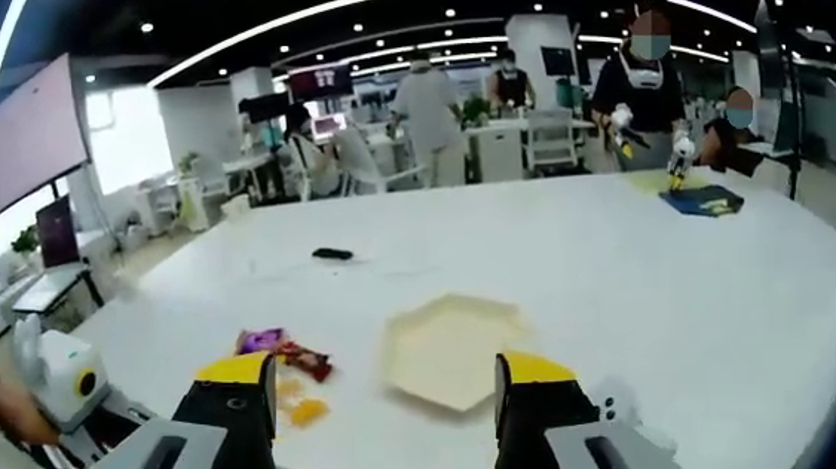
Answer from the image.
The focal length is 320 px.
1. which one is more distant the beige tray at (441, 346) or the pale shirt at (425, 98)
pale shirt
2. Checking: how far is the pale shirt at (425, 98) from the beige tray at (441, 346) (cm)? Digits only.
213.8
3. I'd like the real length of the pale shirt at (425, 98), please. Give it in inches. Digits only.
24.7
